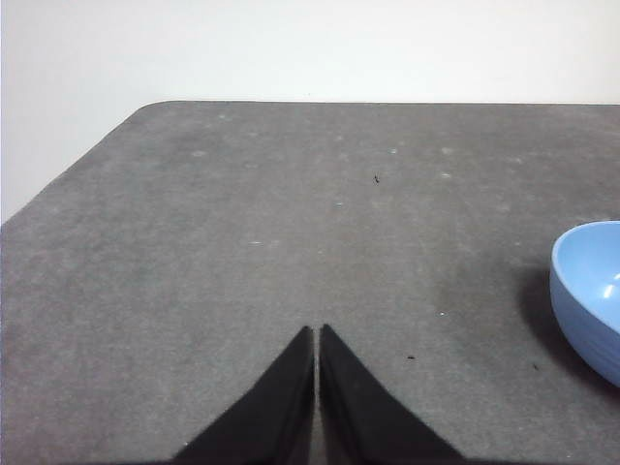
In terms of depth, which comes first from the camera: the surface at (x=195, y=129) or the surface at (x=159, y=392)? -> The surface at (x=159, y=392).
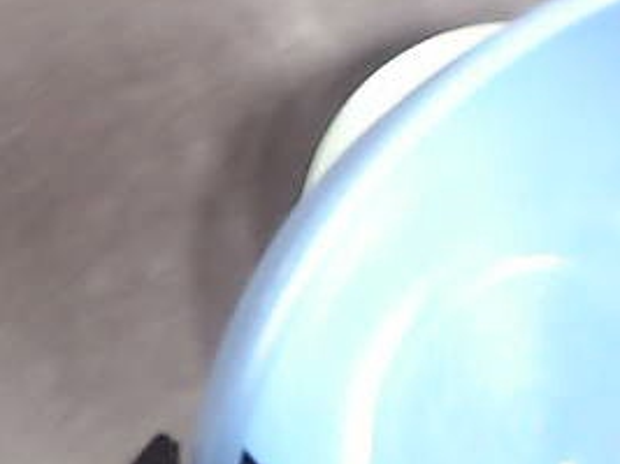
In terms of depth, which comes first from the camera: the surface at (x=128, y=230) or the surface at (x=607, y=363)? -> The surface at (x=607, y=363).
